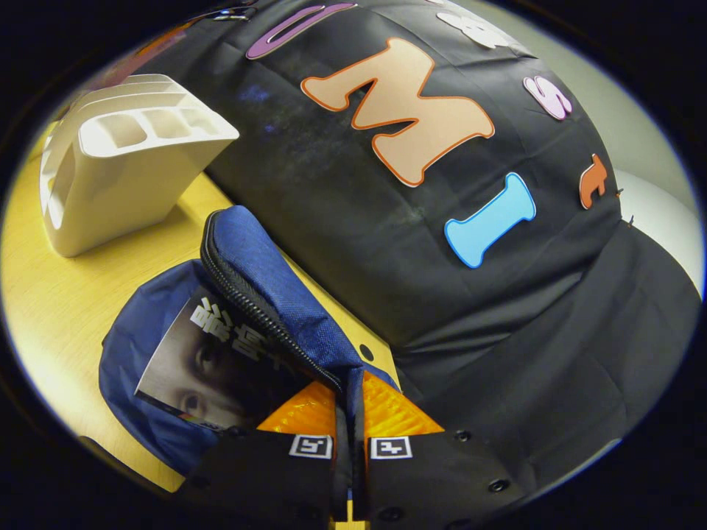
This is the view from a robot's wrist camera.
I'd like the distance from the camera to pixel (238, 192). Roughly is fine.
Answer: 52 centimeters.
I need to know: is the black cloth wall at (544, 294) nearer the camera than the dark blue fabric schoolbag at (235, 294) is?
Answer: No.
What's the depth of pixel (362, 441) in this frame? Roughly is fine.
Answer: 7 centimeters.
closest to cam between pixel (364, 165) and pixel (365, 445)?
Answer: Pixel (365, 445).
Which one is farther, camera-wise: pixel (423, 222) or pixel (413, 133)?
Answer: Pixel (423, 222).
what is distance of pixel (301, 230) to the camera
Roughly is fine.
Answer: 56 centimeters.
